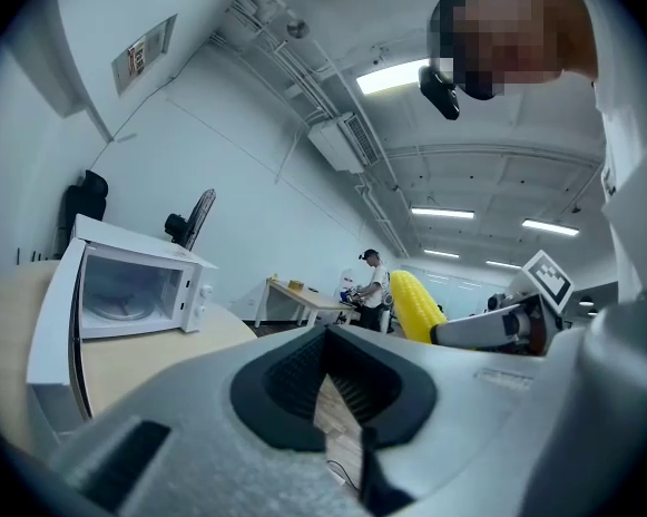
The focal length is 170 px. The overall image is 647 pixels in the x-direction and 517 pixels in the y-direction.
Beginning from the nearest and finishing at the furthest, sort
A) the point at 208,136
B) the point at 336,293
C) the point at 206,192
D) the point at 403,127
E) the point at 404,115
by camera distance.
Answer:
the point at 206,192 → the point at 208,136 → the point at 404,115 → the point at 403,127 → the point at 336,293

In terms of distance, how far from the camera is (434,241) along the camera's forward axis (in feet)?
18.155

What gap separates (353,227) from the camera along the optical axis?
3898 millimetres

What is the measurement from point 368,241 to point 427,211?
1911 mm

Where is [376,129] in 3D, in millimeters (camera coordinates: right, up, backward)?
(875, 2068, -2202)

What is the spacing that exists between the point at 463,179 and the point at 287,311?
4.226 m

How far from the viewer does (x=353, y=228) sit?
391.1 centimetres

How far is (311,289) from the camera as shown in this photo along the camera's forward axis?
2.860 meters

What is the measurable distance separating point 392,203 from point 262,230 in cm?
363.5

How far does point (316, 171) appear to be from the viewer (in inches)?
103.27

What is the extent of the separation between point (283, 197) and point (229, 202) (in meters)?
0.784

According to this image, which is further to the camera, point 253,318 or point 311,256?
point 311,256

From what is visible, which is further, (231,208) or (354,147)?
(354,147)

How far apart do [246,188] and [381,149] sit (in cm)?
189.9

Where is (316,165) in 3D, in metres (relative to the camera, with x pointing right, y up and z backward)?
(-0.114, 1.574, -2.589)

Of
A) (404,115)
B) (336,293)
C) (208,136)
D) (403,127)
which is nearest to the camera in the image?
(208,136)

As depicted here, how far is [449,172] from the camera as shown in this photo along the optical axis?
2555 millimetres

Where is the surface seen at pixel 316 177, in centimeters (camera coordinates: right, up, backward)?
(-11.4, 137.6, -266.3)

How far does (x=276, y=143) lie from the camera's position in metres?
1.946

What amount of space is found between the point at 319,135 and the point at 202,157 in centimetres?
156.3

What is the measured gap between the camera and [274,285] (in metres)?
2.286

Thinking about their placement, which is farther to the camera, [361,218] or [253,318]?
[361,218]

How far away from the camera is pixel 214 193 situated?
1156 millimetres
